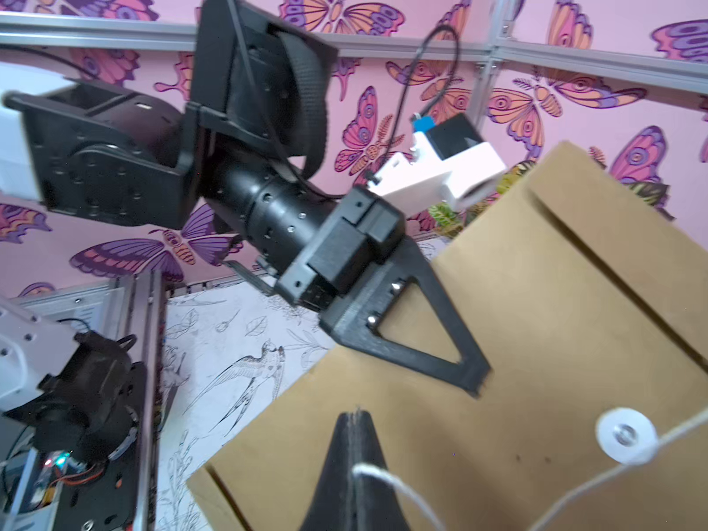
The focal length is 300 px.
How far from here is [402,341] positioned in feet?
0.542

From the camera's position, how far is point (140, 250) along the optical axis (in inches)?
22.72

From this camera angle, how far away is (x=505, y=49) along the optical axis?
1.923 ft

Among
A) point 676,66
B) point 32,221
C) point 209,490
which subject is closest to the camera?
point 209,490

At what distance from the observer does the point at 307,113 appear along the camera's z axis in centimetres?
14.5

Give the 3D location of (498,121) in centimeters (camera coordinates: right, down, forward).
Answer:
(32.4, -30.0, 66.4)

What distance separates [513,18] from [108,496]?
0.944 meters

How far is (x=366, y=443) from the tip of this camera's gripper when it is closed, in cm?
1.8

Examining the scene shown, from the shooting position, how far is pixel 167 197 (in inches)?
6.40

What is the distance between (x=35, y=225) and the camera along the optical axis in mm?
486

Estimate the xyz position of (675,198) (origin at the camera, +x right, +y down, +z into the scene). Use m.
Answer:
(0.471, -0.092, 0.437)

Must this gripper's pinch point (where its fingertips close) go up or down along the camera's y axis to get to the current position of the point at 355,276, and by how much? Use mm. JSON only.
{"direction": "up", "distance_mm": 44}

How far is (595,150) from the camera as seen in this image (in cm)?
51.3

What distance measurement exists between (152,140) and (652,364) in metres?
0.269

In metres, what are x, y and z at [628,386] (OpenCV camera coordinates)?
(0.127, 0.052, 0.140)

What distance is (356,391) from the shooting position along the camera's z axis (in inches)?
6.70

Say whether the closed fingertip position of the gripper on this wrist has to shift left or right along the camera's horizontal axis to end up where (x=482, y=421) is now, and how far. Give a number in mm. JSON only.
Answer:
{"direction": "right", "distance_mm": 65}

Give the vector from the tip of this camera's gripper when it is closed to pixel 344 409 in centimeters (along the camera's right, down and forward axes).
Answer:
(-0.6, 2.8, 7.6)

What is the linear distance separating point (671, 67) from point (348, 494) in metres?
0.613

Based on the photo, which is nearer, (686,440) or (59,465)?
(686,440)

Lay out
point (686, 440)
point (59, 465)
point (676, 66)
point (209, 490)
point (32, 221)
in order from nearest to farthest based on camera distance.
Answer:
1. point (686, 440)
2. point (209, 490)
3. point (59, 465)
4. point (676, 66)
5. point (32, 221)

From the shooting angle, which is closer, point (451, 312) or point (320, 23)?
point (451, 312)

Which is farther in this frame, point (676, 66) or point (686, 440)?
point (676, 66)

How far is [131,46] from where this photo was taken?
1.294ft

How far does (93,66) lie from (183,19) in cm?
13.9

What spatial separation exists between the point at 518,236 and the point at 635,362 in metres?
0.074

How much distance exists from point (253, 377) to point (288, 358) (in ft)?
0.193
